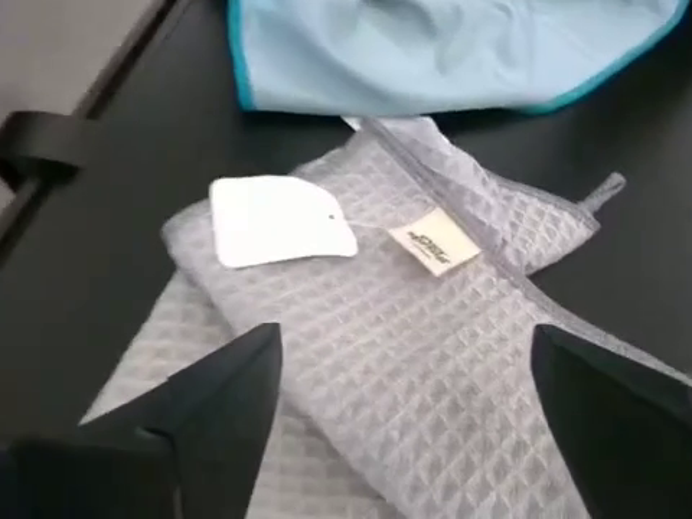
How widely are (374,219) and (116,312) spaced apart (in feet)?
0.329

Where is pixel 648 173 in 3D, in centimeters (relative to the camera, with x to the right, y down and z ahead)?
(16.5, -4.7, 24.6)

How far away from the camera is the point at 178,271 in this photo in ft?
0.556

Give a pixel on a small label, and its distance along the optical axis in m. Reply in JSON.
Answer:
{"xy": [427, 241], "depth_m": 0.174}

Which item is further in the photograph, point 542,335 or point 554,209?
point 554,209

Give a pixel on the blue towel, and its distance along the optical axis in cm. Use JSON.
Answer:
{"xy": [457, 52], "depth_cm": 25.1}

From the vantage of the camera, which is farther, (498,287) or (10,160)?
(10,160)

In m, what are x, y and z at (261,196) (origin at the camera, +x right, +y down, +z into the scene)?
(-0.030, -0.023, 0.170)

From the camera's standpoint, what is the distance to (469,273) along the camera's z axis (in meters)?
0.171

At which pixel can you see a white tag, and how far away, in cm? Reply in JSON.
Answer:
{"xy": [280, 224], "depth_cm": 16.6}

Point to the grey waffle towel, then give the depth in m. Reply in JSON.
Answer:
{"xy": [392, 359], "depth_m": 0.149}

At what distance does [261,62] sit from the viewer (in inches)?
8.39

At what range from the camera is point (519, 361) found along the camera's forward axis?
0.497 ft

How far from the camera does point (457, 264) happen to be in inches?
6.76

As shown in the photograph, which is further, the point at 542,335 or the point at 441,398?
the point at 441,398

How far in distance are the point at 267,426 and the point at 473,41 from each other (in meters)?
0.242

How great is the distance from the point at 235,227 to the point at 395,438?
87 millimetres

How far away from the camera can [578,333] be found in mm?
165

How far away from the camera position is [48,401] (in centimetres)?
15.5

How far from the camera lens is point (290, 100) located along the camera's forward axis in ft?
0.706

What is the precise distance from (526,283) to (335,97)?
0.121m
